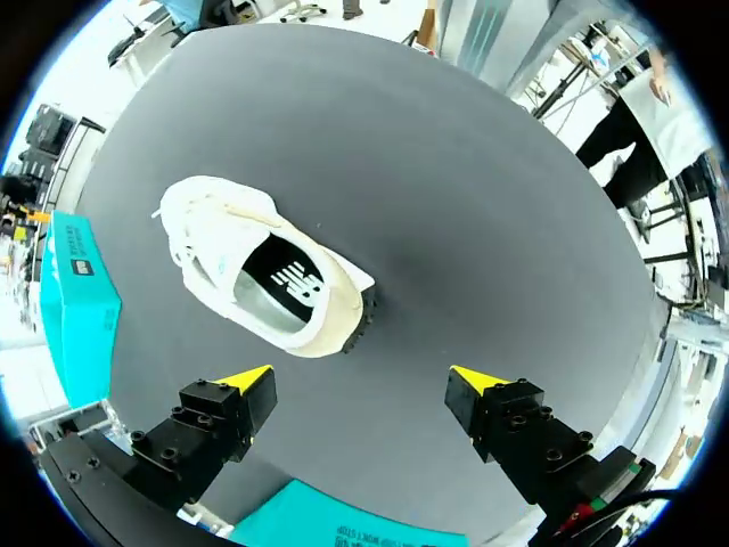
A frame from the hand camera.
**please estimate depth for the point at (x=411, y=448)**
Approximately 24 centimetres.

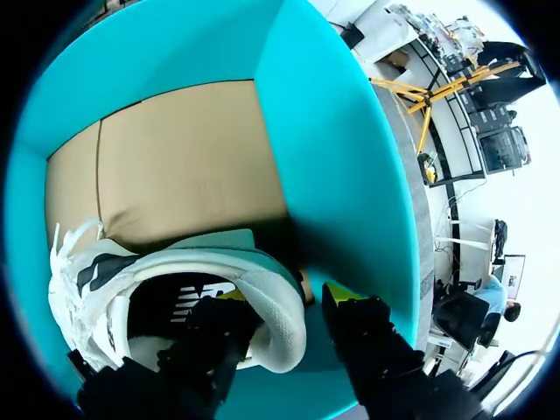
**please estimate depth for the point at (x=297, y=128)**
Approximately 13 centimetres.

